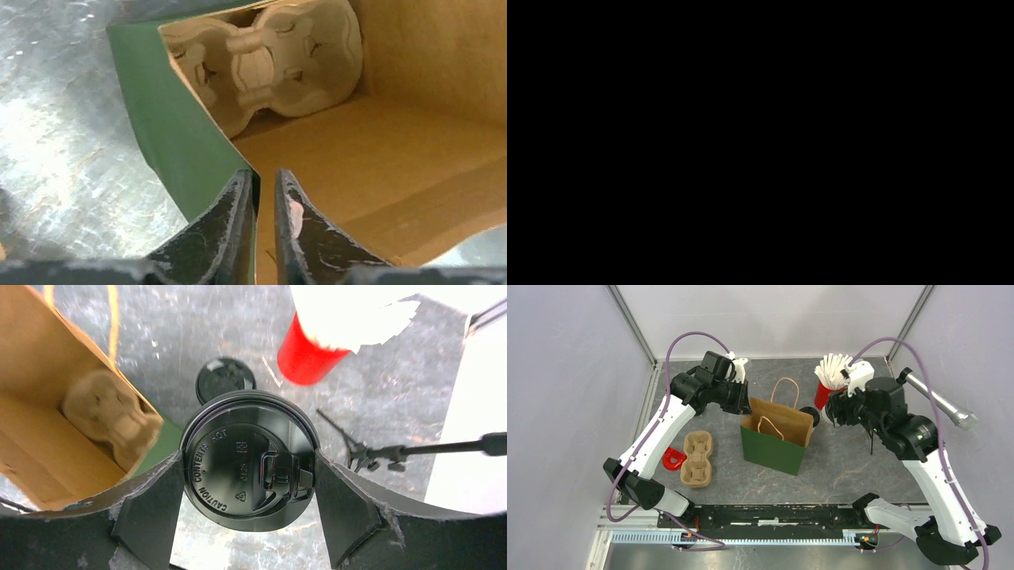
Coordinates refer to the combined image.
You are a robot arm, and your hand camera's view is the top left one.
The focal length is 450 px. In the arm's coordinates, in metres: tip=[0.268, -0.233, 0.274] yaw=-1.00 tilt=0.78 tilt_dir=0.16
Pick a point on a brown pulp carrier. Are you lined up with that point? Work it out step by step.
Brown pulp carrier: pixel (277, 62)
Going straight down, the gripper lands at: (152, 91)
Error right in the picture ≈ 0.107 m
Error up in the picture ≈ 0.025 m
Picture right, in the arm's axes = (cos(yaw), sin(yaw)) = (cos(-1.00), sin(-1.00)) = (0.540, -0.841)
Picture up, in the arm's axes = (-sin(yaw), cos(yaw)) = (0.841, 0.540)
Move = error right × picture right + error up × picture up = 0.107 × (0.540, -0.841) + 0.025 × (0.841, 0.540) = (0.079, -0.076) m
Target = tip + move = (0.268, -0.233) + (0.079, -0.076) = (0.347, -0.309) m
Length of the move = √(0.079² + (-0.076)²) = 0.110 m
Lined up (within 0.02 m)? 0.110 ≥ 0.02, so no
